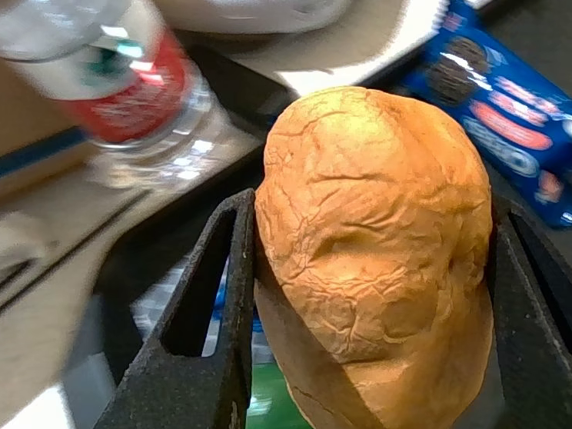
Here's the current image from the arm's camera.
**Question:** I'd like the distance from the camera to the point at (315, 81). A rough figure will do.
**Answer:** 33 centimeters.

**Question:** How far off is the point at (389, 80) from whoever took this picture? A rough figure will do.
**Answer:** 30 centimeters.

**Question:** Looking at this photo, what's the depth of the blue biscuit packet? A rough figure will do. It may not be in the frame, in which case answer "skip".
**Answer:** 24 centimeters.

